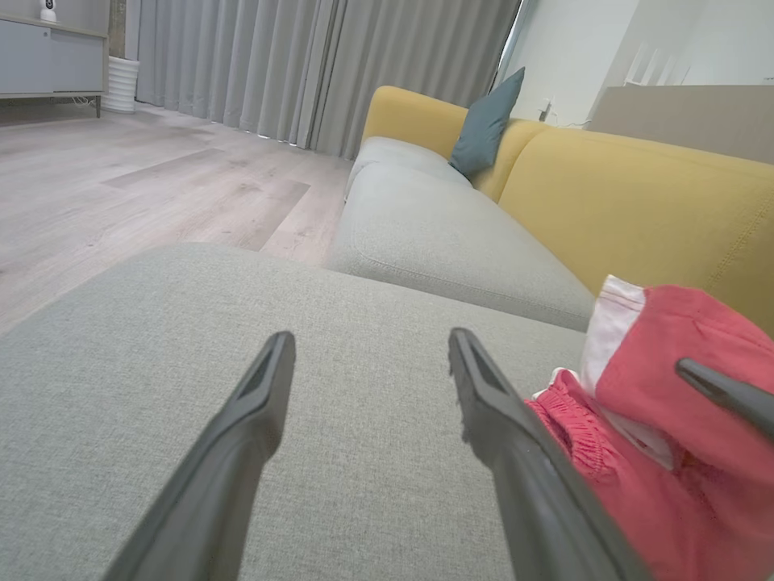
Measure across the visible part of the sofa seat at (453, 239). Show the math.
True size ≈ 53.3 cm
Edges: (343, 212), (564, 266)
Size in pixels = sqrt((564 - 343)^2 + (266 - 212)^2) = 228 px
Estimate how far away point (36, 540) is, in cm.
17.8
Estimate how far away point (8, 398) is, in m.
0.239
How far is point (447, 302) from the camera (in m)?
0.525
